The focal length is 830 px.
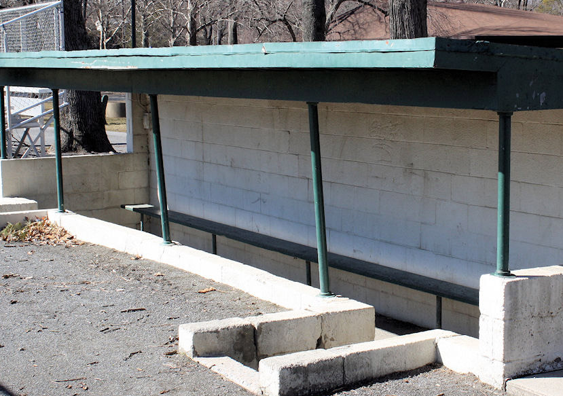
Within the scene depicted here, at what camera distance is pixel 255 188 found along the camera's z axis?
11407mm

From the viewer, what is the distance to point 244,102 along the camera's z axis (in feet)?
37.5

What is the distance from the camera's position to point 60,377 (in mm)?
5559

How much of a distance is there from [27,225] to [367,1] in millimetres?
16003

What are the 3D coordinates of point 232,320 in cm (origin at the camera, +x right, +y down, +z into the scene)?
(-35, 89, 609)

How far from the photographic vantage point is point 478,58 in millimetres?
4809

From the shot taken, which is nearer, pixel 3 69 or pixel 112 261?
pixel 112 261

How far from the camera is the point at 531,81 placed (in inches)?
198

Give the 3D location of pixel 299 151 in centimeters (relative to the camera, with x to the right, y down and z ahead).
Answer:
(23, -60, 1050)

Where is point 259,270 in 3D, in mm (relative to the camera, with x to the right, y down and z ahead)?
(-204, 667, 7672)

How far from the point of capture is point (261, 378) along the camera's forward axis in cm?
518

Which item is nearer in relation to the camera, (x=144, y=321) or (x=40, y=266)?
(x=144, y=321)

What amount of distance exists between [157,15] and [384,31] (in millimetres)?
14579

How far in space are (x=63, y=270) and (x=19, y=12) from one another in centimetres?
935

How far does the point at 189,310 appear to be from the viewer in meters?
7.14

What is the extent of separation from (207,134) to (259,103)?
1476 millimetres

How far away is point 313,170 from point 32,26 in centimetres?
1087

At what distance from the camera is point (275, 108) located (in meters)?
10.8

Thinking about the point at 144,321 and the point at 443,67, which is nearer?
the point at 443,67

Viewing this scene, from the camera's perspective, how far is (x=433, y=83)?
5.43 meters

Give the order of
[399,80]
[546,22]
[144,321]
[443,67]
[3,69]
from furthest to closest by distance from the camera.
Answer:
[546,22], [3,69], [144,321], [399,80], [443,67]

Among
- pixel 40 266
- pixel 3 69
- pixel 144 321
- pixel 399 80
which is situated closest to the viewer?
pixel 399 80

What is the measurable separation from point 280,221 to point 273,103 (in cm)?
155
